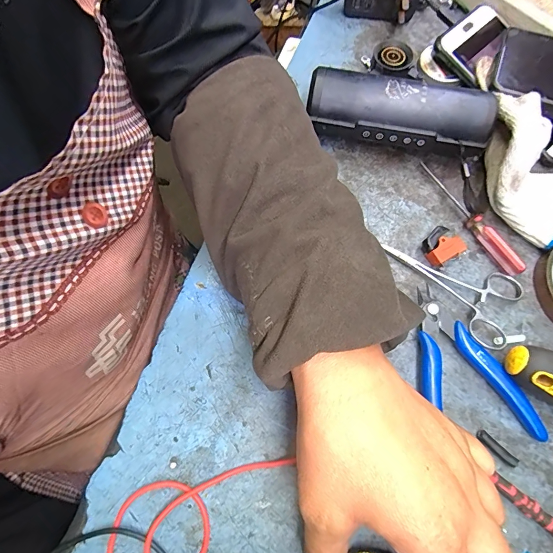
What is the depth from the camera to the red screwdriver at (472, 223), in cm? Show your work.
Edges: (419, 162), (519, 274)
Real size across the line of sight ≈ 12.5 cm
Size in the image = √((519 - 419)² + (274 - 162)²) = 150 px
Focal length ≈ 360 px
Depth = focal length · real size / size in the image = 360 · 12.5 / 150 = 30.0 cm
